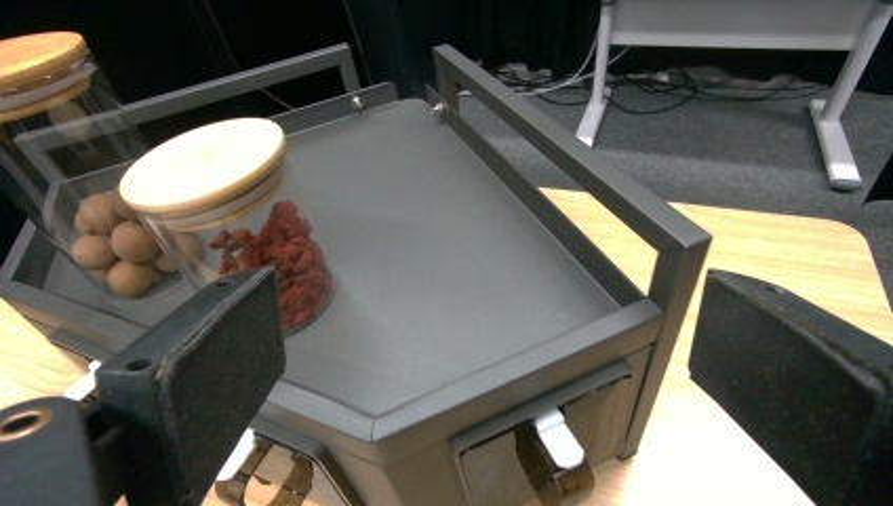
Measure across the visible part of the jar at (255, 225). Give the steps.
Real size ≈ 5.7 cm
Edge pixels: (171, 255), (304, 209)
Size in the image = √((304 − 171)² + (255 − 209)²) = 141 px
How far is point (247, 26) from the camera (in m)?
1.397
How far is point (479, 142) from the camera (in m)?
0.314
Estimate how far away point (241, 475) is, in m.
0.198
